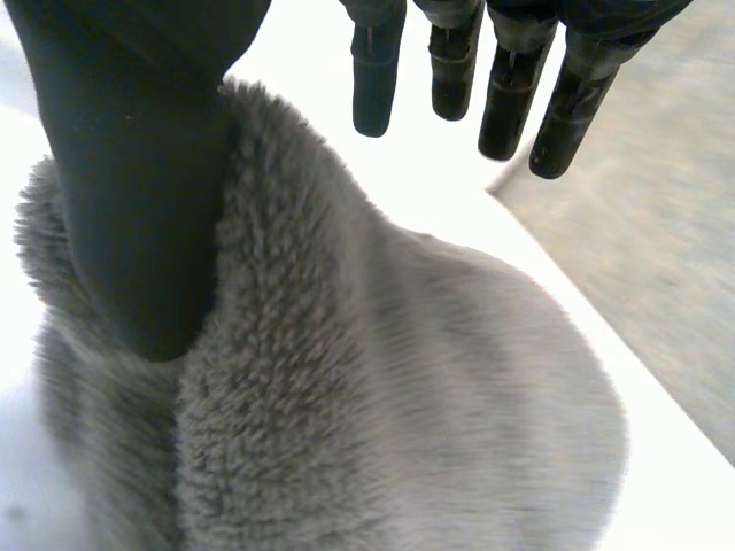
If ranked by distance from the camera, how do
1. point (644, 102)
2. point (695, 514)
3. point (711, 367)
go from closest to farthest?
point (695, 514) → point (711, 367) → point (644, 102)

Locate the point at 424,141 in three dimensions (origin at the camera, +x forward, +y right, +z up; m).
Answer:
(0.769, 0.103, 0.221)

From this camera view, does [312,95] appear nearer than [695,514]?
No

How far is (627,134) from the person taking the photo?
721mm

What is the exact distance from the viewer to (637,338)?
63.5 centimetres

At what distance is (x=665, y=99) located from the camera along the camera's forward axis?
69.0 cm

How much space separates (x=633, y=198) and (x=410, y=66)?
396mm

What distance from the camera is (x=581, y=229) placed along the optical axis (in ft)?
2.437

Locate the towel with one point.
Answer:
(402, 402)

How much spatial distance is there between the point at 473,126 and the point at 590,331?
1.301 ft

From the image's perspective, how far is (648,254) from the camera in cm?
65.2

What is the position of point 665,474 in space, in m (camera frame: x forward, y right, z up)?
(0.374, 0.252, -0.169)

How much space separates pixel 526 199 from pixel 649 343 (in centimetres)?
33.7

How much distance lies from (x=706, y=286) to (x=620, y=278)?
0.358ft

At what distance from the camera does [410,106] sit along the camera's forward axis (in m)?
0.720

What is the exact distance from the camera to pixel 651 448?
0.401m

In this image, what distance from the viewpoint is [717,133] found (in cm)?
62.3

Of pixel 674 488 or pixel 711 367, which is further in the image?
pixel 711 367
